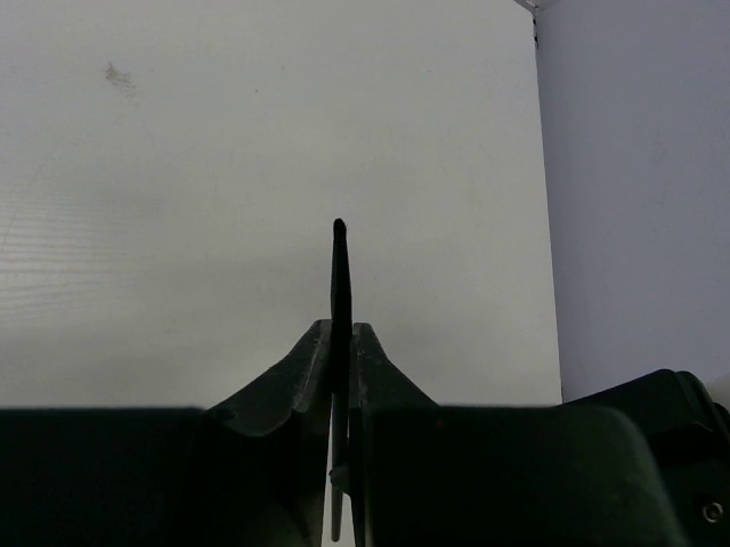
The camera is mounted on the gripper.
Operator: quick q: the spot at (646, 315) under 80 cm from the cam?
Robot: Yes.
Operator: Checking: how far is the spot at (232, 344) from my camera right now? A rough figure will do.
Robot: About 34 cm.
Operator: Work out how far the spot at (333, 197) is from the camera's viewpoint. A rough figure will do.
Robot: About 42 cm.
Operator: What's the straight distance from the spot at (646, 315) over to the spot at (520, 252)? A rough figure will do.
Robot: About 22 cm.
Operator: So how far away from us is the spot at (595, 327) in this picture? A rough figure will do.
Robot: About 72 cm.
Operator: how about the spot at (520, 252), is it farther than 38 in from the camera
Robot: No.
